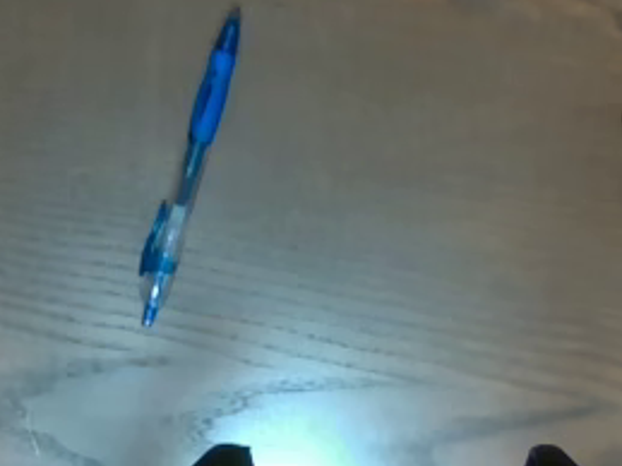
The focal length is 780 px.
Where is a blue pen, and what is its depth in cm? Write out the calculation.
Position in the image: (164, 243)
Edge pixels: (142, 322), (233, 8)
Apparent size = √((233 - 142)² + (322 - 8)²) = 327 px
Real size ≈ 14.8 cm
Distance = focal length · real size / apparent size = 780 · 14.8 / 327 = 35.3 cm
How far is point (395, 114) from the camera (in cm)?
35.9
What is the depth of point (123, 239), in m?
0.353
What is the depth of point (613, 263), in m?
0.387
